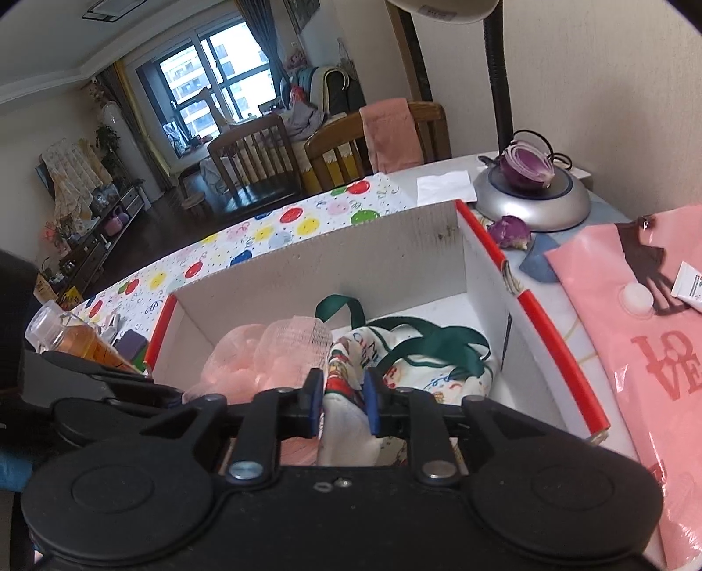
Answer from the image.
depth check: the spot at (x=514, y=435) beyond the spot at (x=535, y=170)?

no

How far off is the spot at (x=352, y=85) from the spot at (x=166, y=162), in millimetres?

3644 millimetres

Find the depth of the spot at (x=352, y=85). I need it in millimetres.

1601 millimetres

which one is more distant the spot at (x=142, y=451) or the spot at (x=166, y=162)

the spot at (x=166, y=162)

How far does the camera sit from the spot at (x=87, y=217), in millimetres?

2685 millimetres

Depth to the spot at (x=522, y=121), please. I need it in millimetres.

508 millimetres

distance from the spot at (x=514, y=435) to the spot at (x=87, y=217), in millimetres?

4002 millimetres

